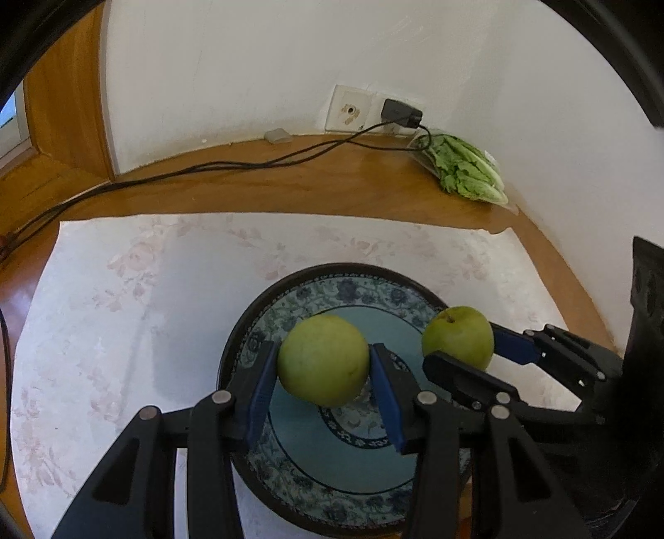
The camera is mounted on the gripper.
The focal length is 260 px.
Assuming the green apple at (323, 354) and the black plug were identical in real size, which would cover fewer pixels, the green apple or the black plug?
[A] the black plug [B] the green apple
A
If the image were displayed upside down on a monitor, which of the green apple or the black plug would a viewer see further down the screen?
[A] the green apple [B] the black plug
B
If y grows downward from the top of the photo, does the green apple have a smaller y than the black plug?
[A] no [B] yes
A
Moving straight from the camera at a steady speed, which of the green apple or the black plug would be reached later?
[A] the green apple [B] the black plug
B
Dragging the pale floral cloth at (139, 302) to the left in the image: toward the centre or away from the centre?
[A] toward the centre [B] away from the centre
B
